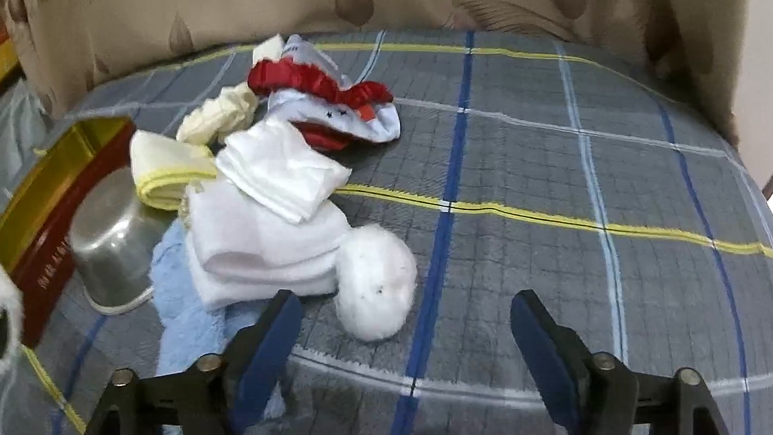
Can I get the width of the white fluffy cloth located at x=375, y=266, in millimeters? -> 34mm, roughly.
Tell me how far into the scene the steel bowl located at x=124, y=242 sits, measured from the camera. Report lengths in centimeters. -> It's roughly 14.9cm from the lens.
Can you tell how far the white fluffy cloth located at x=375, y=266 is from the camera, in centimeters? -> Estimated at 14.1cm.
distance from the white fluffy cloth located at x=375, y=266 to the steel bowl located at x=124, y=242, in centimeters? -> About 16.1cm.
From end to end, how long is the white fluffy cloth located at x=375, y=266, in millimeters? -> It measures roughly 53mm.
